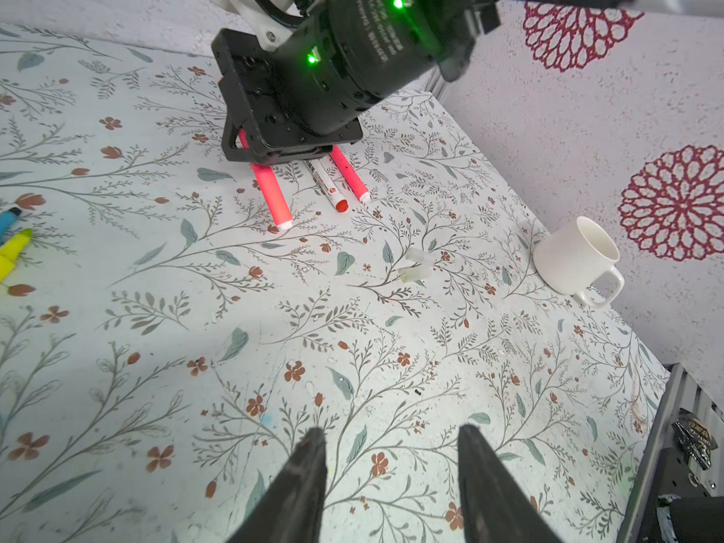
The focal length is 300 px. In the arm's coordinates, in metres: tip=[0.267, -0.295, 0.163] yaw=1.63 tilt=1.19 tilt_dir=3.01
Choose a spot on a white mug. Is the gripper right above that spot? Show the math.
White mug: at (576, 253)
Spot straight below the gripper: (291, 492)
Gap right in the picture ≈ 0.342 m
Gap up in the picture ≈ 0.272 m
Picture right, in the arm's axes = (cos(yaw), sin(yaw)) = (cos(1.63), sin(1.63)) = (-0.059, 0.998)
Picture up, in the arm's axes = (-sin(yaw), cos(yaw)) = (-0.998, -0.059)
Move = gap right × picture right + gap up × picture up = 0.342 × (-0.059, 0.998) + 0.272 × (-0.998, -0.059) = (-0.292, 0.325) m
Goal = tip + move = (0.267, -0.295) + (-0.292, 0.325) = (-0.025, 0.030) m
Distance to move = √((-0.292)² + 0.325²) = 0.437 m
Lined up (within 0.02 m)? 0.437 ≥ 0.02, so no
